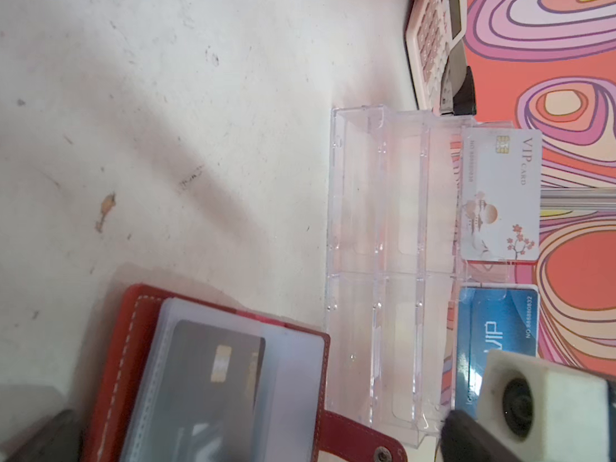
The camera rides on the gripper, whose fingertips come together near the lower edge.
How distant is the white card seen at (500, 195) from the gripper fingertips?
10.1 inches
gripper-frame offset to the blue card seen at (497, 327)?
6.8 inches right; 3.8 inches down; 5.8 inches forward
